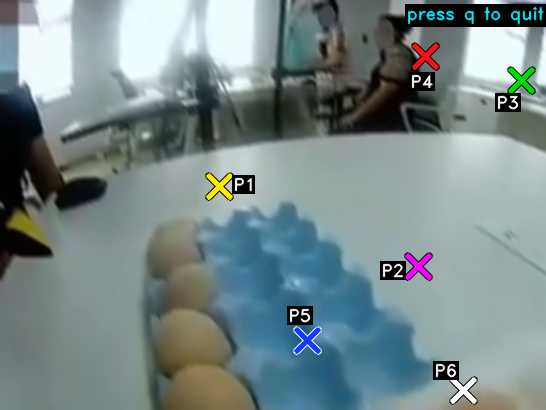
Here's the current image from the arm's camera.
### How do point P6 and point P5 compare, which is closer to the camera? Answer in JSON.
{"result": "point P6"}

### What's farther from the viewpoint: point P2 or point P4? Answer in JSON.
{"result": "point P4"}

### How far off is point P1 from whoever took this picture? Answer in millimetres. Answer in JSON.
{"result_mm": 522}

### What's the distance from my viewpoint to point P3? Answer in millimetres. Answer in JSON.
{"result_mm": 4795}

